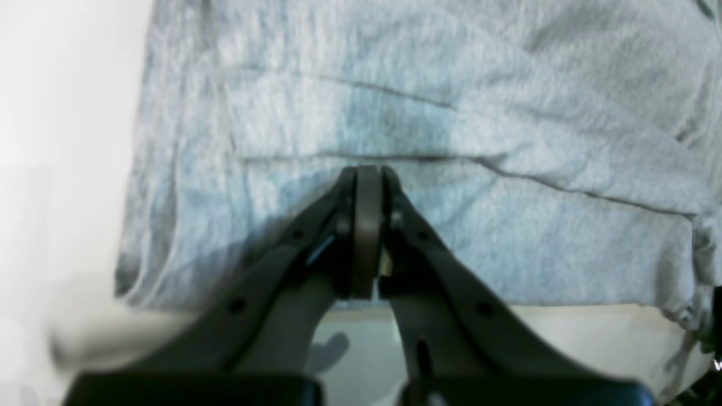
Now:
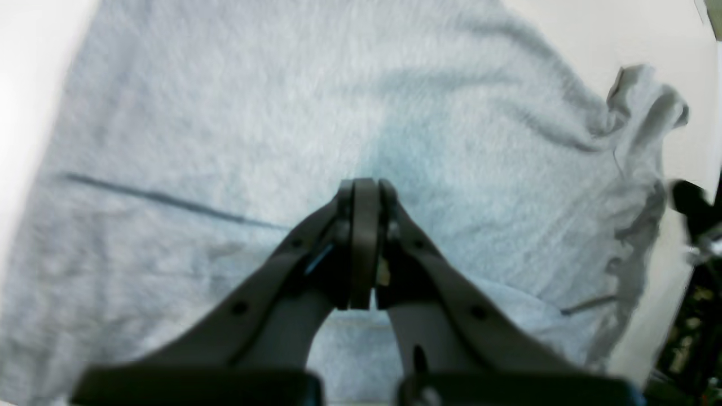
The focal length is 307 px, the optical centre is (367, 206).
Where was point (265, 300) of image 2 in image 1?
on the gripper
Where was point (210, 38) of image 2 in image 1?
out of view
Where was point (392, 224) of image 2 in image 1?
on the gripper
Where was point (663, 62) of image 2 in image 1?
out of view
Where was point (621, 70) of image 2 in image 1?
out of view
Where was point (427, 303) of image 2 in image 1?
on the gripper
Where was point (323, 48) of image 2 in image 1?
out of view
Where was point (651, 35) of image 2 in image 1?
out of view
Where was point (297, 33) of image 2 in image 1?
out of view
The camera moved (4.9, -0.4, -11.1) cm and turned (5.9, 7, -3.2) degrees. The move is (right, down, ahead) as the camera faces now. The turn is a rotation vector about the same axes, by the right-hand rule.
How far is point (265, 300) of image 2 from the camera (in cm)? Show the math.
Match in image 1: it moves with the camera, so can't triangulate
Depth by eye ~ 6.6 cm
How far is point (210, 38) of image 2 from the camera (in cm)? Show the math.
Match in image 1: out of view, so can't triangulate
Depth by eye ~ 16.9 cm
